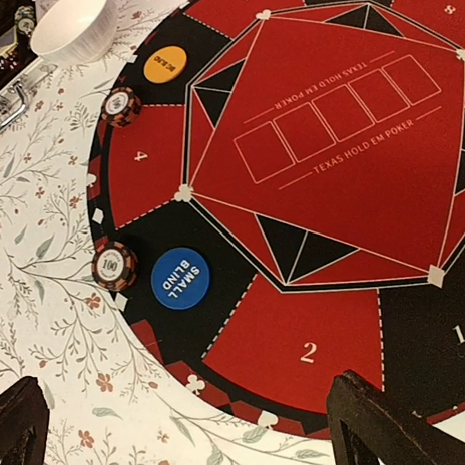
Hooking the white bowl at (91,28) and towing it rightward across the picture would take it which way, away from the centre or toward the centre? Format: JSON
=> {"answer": "toward the centre"}
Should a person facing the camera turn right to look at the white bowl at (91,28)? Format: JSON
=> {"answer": "yes"}
